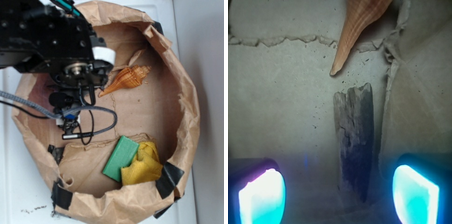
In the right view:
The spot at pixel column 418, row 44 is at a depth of 91 mm.
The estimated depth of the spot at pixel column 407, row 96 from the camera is 95 mm.
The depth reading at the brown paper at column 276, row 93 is 93 mm.
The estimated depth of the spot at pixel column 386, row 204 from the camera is 95 mm.
